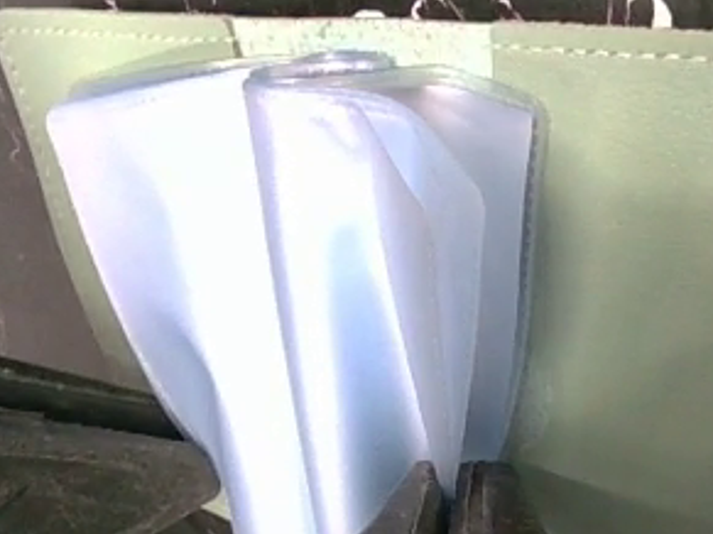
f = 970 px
Relative to the camera, the spot at 434,123 sits at a depth of 130 mm.
Relative to the camera, the spot at 86,407 sits at a depth of 181 mm.
Relative to the camera, the spot at 670,488 sits at a depth of 126 mm.
